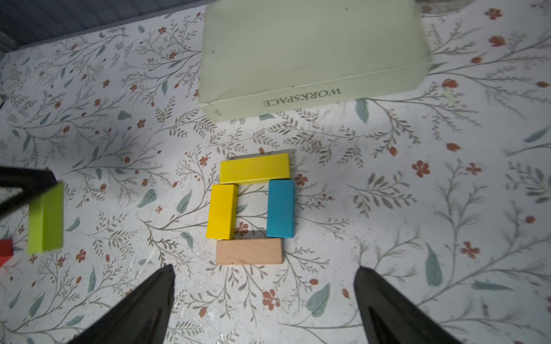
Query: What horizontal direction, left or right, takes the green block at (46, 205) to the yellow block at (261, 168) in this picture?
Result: Right.
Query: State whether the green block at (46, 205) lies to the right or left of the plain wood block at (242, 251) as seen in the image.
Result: Left.
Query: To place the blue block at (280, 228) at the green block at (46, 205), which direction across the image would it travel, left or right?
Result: Left.
